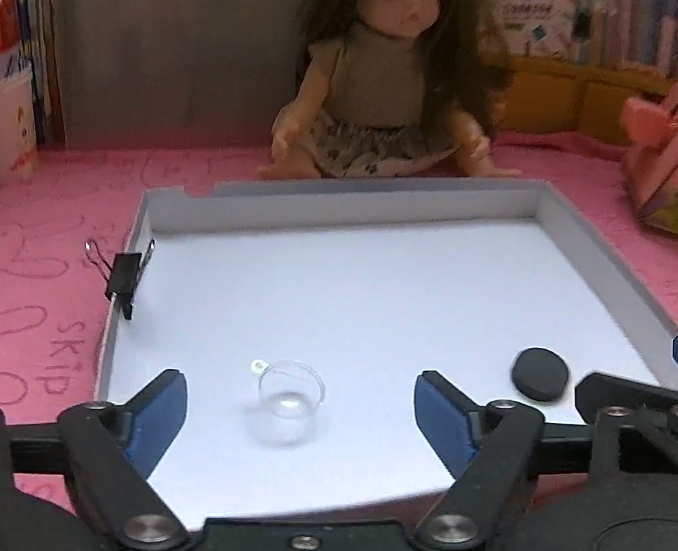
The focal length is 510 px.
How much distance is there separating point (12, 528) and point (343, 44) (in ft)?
1.335

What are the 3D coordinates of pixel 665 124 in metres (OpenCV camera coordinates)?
(0.294, -0.130, 0.377)

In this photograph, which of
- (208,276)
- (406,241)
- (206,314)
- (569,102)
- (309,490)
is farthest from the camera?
(569,102)

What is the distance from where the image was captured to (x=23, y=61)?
348 mm

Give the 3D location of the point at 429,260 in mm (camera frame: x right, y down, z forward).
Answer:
(60, -10, 335)

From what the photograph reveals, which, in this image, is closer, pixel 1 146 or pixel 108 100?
pixel 1 146

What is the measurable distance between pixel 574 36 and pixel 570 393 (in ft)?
1.347

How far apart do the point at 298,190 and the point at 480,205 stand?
0.451 feet

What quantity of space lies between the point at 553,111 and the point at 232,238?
0.385m

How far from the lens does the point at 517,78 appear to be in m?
0.484

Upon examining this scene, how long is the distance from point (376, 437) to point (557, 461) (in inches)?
5.77

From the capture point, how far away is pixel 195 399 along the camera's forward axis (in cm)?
23.0

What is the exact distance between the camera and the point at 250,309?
0.284 metres

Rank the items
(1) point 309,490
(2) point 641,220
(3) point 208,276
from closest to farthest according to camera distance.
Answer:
(1) point 309,490, (3) point 208,276, (2) point 641,220

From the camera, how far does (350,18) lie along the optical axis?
0.375 meters

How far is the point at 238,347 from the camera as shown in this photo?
260 millimetres

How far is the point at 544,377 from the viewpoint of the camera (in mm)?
253

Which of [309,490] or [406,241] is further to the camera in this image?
[406,241]

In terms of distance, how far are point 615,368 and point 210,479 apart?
0.228 m

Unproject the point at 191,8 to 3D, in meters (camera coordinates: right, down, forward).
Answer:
(-0.131, -0.241, 0.406)

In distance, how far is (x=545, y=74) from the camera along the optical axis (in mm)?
486

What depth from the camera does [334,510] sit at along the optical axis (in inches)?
6.39

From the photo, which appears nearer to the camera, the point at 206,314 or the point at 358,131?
the point at 206,314
